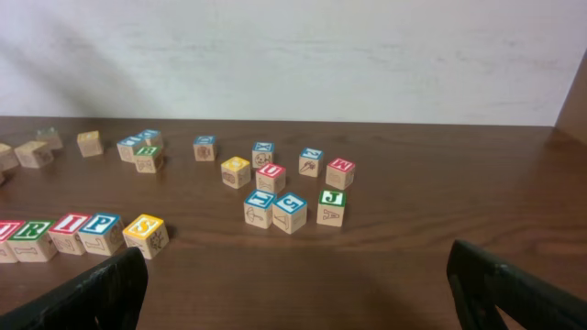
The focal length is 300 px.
If the green block seen at (333, 198) were nudged slightly to the left from the camera's view, would the green block seen at (333, 198) and the yellow-topped cube seen at (145, 232) end up closer together or further apart?
Options: further apart | closer together
Answer: closer together
After giving the photo a quarter turn to the right, is the gripper above or below the yellow-topped cube seen at (145, 232)?
Options: below | above
Answer: below
In the camera's view, shifting the gripper which way, right or left, would widen the sideways gap to the green block seen at (333, 198)?
Options: left | right
Answer: left
